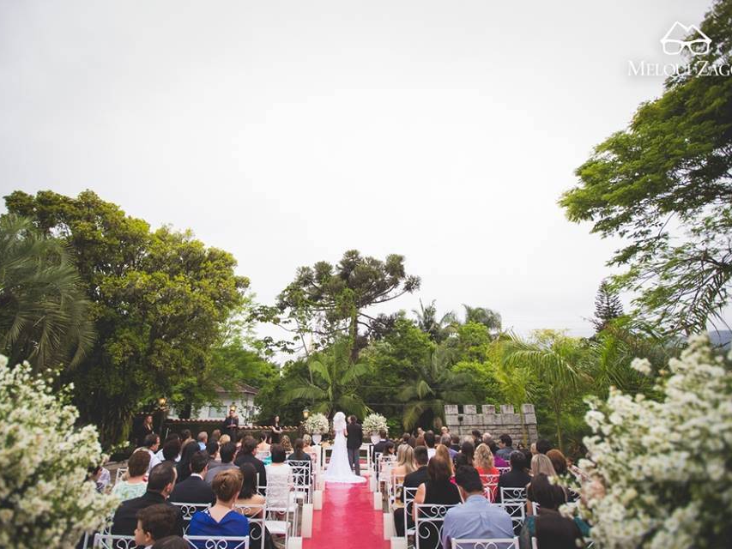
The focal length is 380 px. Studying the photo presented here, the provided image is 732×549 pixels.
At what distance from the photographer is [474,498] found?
342 cm

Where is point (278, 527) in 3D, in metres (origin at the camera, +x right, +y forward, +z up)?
(-1.09, 4.65, -3.13)

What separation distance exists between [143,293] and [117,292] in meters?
0.78

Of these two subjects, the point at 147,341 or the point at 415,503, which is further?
the point at 147,341

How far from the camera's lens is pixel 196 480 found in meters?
3.99

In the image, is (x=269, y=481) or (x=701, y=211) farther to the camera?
(x=701, y=211)

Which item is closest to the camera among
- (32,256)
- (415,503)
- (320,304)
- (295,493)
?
(415,503)

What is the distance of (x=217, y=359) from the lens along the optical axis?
19.6m

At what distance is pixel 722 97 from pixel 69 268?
14228mm

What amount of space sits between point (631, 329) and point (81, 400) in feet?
53.3

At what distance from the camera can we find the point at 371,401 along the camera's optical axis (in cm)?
1972

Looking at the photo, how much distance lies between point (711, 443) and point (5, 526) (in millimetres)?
2649

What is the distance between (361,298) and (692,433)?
23909 mm

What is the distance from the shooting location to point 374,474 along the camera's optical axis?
8.19m

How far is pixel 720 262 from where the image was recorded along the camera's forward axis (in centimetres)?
869

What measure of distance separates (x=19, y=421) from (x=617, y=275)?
10938mm

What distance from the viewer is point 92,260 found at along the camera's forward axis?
40.3 feet

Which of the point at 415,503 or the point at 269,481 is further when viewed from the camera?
the point at 269,481

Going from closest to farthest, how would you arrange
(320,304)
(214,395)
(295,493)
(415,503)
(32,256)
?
(415,503)
(295,493)
(32,256)
(214,395)
(320,304)

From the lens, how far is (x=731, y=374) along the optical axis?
1553 millimetres

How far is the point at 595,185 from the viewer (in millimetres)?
9170

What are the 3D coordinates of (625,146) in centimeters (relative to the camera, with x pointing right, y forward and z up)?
(578, 878, 287)

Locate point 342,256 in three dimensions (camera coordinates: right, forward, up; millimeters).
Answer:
(-1642, 25951, 1252)
